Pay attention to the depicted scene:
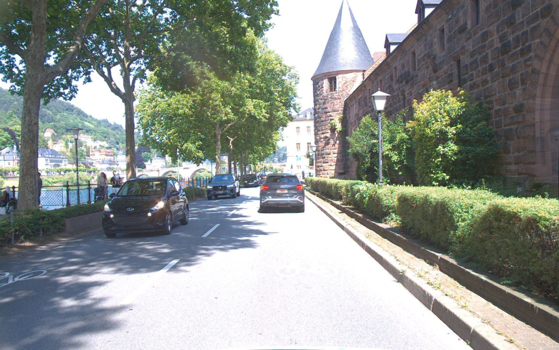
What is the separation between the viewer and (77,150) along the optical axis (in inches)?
889

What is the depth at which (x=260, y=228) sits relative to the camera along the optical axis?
13.3 meters

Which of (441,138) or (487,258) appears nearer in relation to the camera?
(487,258)

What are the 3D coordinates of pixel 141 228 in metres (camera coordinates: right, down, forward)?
(-3.73, 1.40, 12.27)

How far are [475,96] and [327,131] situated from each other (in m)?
33.2

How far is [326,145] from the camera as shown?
51.8 metres

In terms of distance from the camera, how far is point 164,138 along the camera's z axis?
49.3 metres

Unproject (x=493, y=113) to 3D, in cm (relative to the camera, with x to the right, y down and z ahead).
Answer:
(796, -213, 1786)

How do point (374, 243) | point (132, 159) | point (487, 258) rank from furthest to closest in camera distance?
point (132, 159)
point (374, 243)
point (487, 258)

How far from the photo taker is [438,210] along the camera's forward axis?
720 centimetres

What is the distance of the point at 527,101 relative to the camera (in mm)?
15406

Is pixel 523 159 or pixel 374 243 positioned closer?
pixel 374 243

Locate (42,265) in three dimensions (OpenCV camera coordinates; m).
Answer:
(-4.44, 1.64, 8.66)

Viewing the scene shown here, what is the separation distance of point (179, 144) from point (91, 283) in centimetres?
4304

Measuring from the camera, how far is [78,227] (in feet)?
45.5

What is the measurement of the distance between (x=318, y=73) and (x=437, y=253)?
4707 centimetres

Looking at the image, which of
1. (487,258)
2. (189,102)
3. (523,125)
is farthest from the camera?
(189,102)

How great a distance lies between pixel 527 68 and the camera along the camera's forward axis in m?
15.5

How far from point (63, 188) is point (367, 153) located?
64.6 ft

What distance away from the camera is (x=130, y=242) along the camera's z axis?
36.3 feet

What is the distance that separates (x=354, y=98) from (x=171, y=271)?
4057 cm

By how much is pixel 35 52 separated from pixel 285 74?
1558 inches

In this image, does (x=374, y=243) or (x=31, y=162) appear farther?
(x=31, y=162)
